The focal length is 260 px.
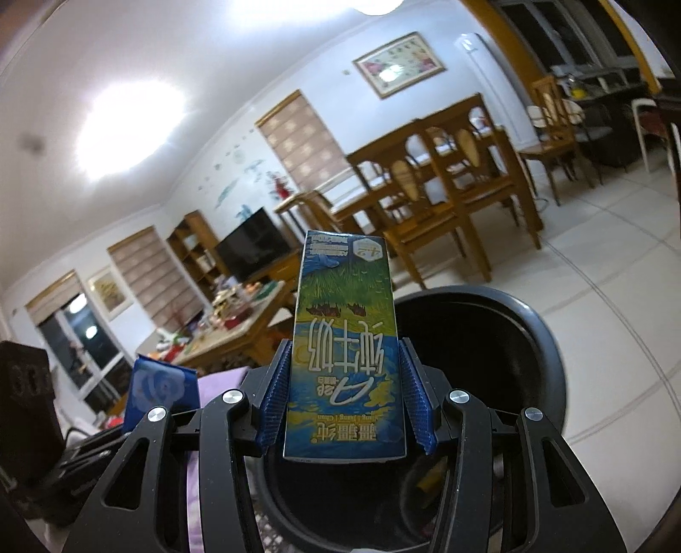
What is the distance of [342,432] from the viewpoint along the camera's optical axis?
0.308 ft

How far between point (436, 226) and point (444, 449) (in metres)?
1.46

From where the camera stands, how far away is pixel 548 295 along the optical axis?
102.6cm

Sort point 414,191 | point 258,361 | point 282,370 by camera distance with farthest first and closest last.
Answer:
1. point 258,361
2. point 414,191
3. point 282,370

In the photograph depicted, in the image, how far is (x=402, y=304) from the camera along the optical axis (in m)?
0.32

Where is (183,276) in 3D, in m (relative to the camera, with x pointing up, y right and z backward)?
(0.142, -2.836, -4.103)

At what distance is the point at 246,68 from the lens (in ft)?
7.10

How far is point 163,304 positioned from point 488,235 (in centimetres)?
448.0

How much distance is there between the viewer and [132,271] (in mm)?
3216

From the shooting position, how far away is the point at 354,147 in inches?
122.64

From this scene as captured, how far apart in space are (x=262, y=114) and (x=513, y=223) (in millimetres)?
3435

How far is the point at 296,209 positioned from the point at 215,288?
2101 mm

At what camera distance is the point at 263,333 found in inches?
77.05

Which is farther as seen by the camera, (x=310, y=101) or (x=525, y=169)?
(x=310, y=101)

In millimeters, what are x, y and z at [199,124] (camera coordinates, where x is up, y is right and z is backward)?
(2187, -1950, -2726)

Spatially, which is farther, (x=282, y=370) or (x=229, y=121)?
(x=229, y=121)

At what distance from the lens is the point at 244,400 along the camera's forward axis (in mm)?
75

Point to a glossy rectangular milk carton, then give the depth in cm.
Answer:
(346, 353), 11.4 cm
